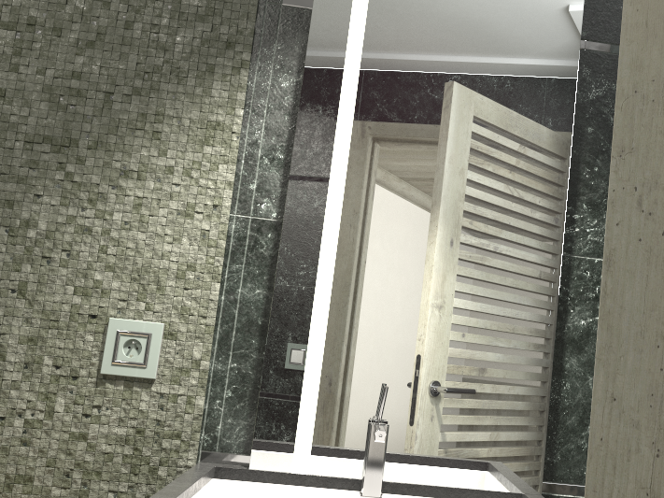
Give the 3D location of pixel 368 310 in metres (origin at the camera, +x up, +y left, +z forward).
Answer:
(-0.15, -0.09, 1.94)

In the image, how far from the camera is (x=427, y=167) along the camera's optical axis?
1974mm

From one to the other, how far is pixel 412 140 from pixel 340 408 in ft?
2.17

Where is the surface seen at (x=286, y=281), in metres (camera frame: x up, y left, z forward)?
(-0.08, 0.10, 1.95)

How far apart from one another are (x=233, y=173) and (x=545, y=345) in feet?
2.83

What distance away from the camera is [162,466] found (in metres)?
1.96

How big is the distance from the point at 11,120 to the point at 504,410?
135 cm

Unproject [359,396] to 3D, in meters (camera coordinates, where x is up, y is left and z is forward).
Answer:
(-0.34, -0.06, 1.92)

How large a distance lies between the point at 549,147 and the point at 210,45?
873 mm

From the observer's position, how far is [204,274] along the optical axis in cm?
201

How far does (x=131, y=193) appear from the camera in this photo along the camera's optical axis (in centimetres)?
203

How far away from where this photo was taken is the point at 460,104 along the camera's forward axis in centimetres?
199

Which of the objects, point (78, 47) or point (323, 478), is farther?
point (78, 47)

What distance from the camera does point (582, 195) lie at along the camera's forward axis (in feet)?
6.56

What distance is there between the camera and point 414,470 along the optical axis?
74.4 inches

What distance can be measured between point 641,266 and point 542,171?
1.32 meters

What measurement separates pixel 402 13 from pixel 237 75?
44 cm

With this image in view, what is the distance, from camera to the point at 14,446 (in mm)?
1978

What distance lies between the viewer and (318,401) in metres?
1.92

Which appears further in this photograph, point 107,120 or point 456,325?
point 107,120

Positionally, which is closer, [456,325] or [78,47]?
[456,325]
